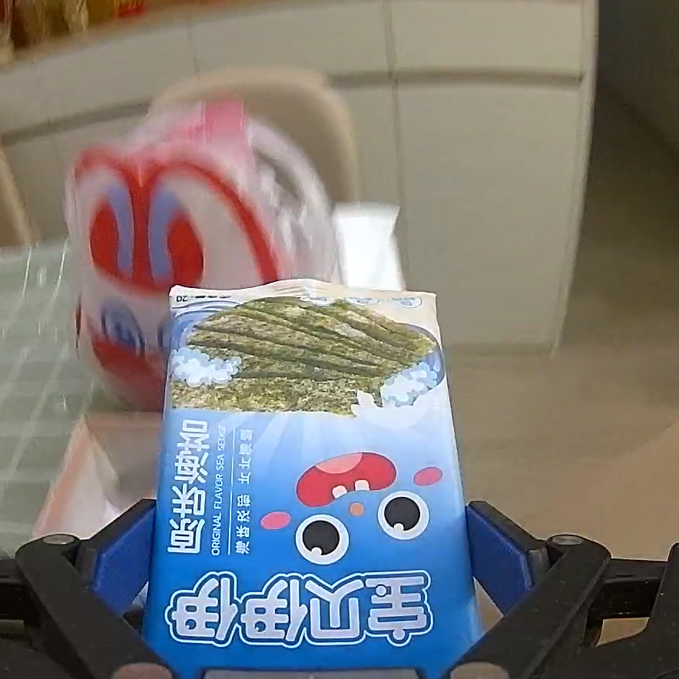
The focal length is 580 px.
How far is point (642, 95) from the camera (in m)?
2.496
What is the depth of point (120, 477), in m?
0.353
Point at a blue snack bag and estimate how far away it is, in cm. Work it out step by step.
Location: (310, 511)
Opposite edges: (159, 483), (460, 482)
Span in pixels = sqrt((460 - 159)^2 + (483 - 482)^2) = 301 px
Physical span: about 7.0 cm
Distance = focal length * physical span / span in pixels = 580 * 7.0 / 301 = 13.5 cm
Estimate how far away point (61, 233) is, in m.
1.435
